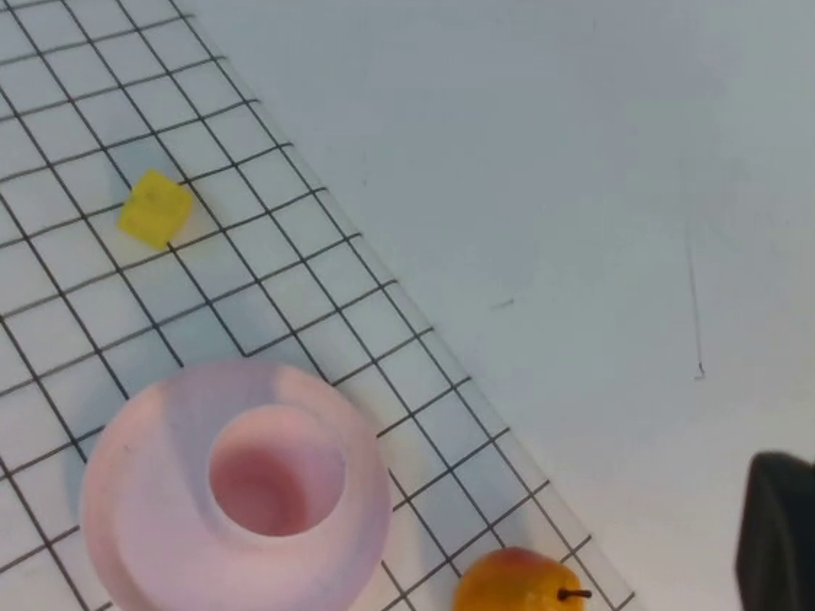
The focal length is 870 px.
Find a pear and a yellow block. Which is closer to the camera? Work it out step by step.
Pear: pixel (511, 587), depth ≈ 53.7 cm
Yellow block: pixel (154, 209), depth ≈ 62.1 cm
Depths: 53.7 < 62.1
Answer: pear
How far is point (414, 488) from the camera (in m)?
0.614
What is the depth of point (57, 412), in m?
0.558
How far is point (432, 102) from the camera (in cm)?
56.7
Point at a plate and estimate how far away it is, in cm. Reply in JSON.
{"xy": [123, 482], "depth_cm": 53.8}
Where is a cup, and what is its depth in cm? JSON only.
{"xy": [273, 472], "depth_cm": 54.5}
